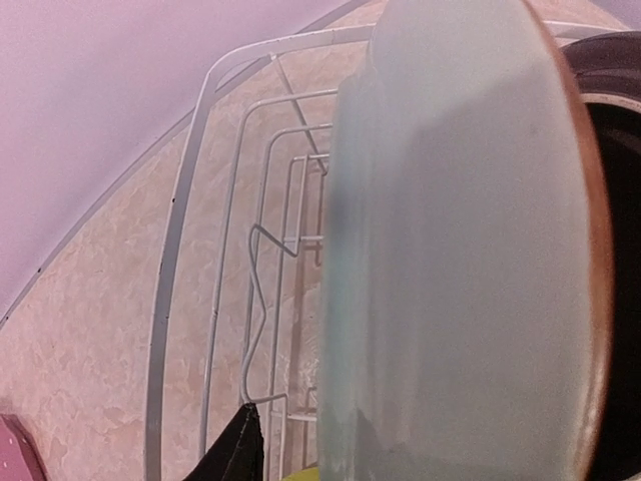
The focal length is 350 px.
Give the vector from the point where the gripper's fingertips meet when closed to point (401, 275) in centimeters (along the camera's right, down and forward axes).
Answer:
(2.7, -3.9, 2.9)

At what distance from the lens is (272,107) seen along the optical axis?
305 millimetres

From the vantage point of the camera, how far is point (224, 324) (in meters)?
0.25

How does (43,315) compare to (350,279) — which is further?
(43,315)

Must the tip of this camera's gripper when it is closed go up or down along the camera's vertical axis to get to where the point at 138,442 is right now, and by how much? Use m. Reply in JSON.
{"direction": "down", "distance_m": 0.114}

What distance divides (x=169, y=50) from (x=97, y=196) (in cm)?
18.6

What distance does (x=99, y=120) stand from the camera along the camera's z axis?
0.968 feet

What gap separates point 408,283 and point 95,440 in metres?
0.31

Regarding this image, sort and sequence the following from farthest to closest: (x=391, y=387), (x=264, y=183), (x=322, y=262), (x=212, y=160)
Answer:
(x=212, y=160)
(x=264, y=183)
(x=322, y=262)
(x=391, y=387)

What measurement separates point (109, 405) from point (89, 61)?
1.005ft

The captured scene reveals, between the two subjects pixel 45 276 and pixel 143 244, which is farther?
pixel 45 276

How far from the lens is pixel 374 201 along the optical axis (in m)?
0.15

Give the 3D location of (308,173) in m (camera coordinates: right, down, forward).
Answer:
(-0.010, -0.052, 0.270)

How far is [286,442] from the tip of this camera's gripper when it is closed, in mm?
141

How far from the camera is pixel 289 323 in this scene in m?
0.23

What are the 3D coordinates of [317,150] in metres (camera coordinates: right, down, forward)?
(-0.003, -0.072, 0.275)

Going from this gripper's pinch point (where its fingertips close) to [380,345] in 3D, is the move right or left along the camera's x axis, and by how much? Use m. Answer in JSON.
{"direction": "right", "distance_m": 0.020}

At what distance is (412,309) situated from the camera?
0.11 m

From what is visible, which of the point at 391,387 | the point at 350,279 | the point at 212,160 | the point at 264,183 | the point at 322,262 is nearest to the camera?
the point at 391,387

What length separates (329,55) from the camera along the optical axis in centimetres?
31.2

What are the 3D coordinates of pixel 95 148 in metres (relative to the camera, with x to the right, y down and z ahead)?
(-0.240, -0.098, 0.314)

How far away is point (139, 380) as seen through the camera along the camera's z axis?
24.9cm

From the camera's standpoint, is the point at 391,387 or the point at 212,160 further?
the point at 212,160

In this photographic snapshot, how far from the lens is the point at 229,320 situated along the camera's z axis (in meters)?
0.25

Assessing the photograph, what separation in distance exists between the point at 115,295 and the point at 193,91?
0.741 ft

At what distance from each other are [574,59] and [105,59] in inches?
13.68

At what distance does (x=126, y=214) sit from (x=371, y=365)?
11.32 inches
